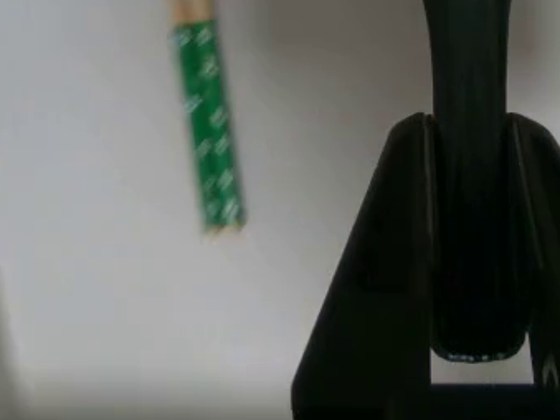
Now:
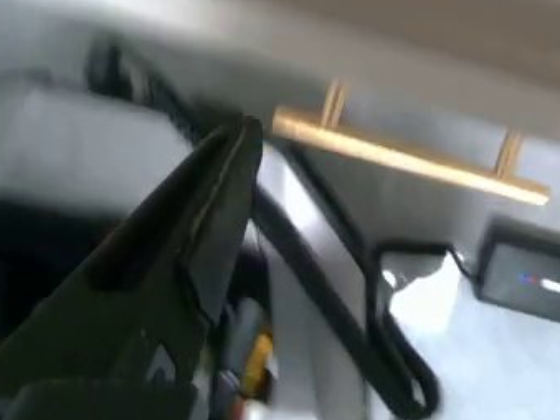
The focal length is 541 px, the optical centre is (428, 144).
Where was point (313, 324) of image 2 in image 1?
out of view
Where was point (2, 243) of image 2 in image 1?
out of view
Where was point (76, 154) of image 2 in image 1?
out of view
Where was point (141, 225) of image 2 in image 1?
on the gripper
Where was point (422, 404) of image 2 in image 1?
out of view
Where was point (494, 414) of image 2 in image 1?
out of view
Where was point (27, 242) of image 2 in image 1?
out of view
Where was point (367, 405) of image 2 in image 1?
out of view
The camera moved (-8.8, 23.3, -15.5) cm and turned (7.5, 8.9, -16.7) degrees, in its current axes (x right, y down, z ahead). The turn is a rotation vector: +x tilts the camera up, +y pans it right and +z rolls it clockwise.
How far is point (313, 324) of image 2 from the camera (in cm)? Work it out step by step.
In image 1: out of view, so can't triangulate
Estimated depth ≈ 49.9 cm
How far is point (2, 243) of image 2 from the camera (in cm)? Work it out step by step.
In image 1: out of view, so can't triangulate
Estimated depth ≈ 47.5 cm
